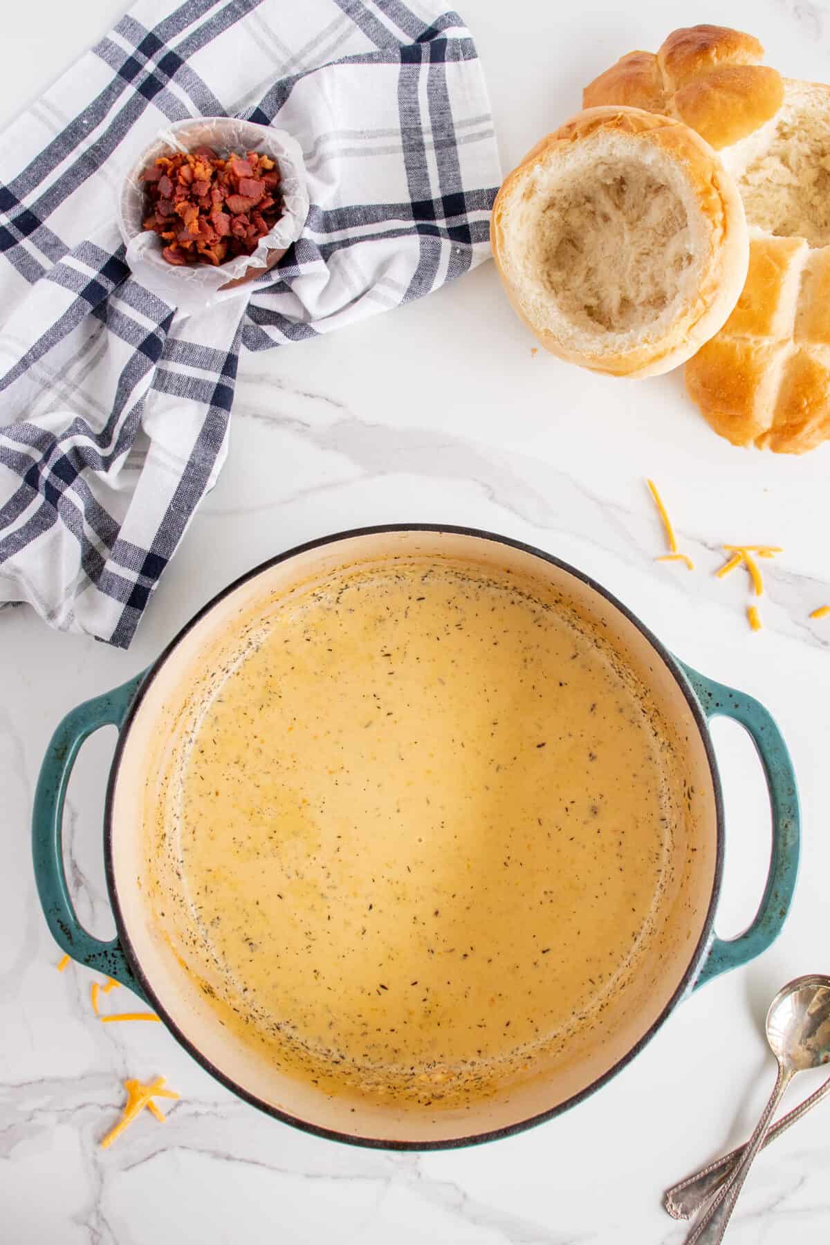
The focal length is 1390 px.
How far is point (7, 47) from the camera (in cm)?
69.7
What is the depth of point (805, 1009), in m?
0.697
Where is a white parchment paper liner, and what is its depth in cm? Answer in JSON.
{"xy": [208, 277], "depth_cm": 66.8}
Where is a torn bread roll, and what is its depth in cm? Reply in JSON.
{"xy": [620, 242], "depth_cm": 66.8}
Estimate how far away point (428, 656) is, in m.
0.710
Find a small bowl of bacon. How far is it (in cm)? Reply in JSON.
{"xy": [210, 209], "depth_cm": 66.0}
